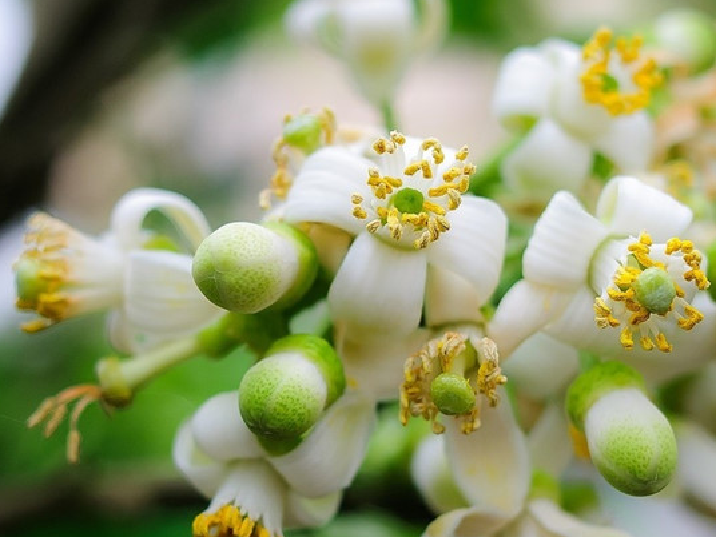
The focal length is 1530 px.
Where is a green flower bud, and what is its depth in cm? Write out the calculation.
Pixel: (623, 429)
Opposite edges: (589, 369), (657, 490)
Size in pixels = sqrt((657 - 589)^2 + (490 - 369)^2) = 139 px
Real size: about 1.8 cm
Distance from the camera = focal length * real size / size in pixels = 1530 * 1.8 / 139 = 19.8 cm
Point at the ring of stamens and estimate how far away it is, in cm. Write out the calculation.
Pixel: (405, 189)
Opposite edges: (366, 222), (468, 155)
Size in pixels = sqrt((468 - 366)^2 + (222 - 155)^2) = 122 px
Real size: about 1.6 cm
Distance from the camera = focal length * real size / size in pixels = 1530 * 1.6 / 122 = 20.1 cm
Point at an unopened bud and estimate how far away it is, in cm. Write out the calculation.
Pixel: (254, 266)
Opposite edges: (191, 273), (315, 259)
Size in pixels = sqrt((315 - 191)^2 + (273 - 259)^2) = 125 px
Real size: about 1.5 cm
Distance from the camera = focal length * real size / size in pixels = 1530 * 1.5 / 125 = 18.4 cm
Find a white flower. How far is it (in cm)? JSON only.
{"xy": [520, 533], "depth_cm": 21.6}
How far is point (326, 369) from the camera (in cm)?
19.3
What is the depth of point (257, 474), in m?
0.209
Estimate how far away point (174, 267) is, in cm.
20.5
